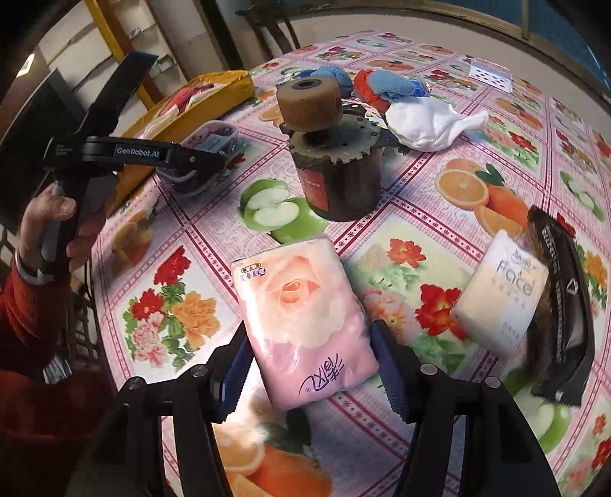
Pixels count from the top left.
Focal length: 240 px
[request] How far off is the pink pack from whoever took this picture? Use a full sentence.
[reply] In this image, the depth of the pink pack is roughly 10.0 centimetres.
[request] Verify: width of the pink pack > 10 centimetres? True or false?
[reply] false
